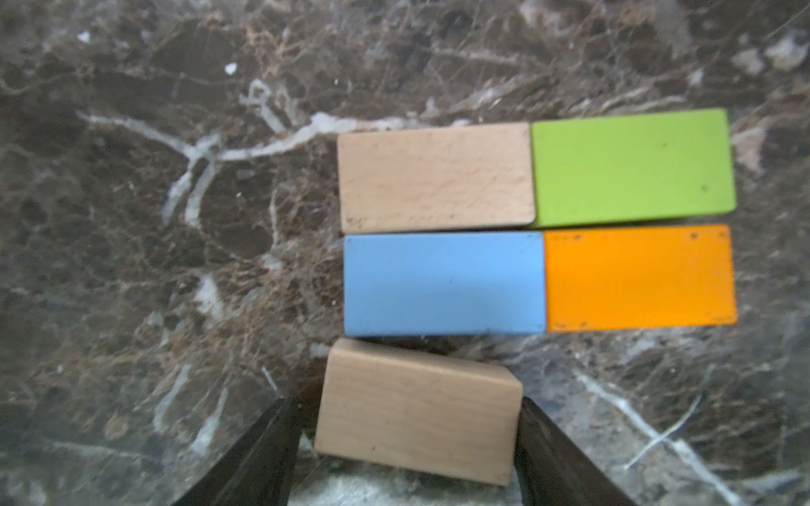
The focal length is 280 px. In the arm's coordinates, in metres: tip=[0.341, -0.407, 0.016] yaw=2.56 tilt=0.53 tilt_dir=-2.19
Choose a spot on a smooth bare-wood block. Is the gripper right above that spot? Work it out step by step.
Smooth bare-wood block: at (420, 412)
Spot straight below the gripper: (401, 412)
Offset right in the picture ≈ 0.005 m
Offset up in the picture ≈ 0.006 m
Picture right, in the arm's axes = (cos(yaw), sin(yaw)) = (cos(2.56), sin(2.56)) = (-0.836, 0.549)
Picture up, in the arm's axes = (-sin(yaw), cos(yaw)) = (-0.549, -0.836)
Move = offset right · picture right + offset up · picture up = 0.005 · (-0.836, 0.549) + 0.006 · (-0.549, -0.836) = (-0.007, -0.002) m
Target = tip + move = (0.341, -0.407) + (-0.007, -0.002) = (0.334, -0.409) m
Length of the move = √((-0.007)² + (-0.002)²) = 0.007 m
Lined up (within 0.02 m)? 0.007 < 0.02, so yes
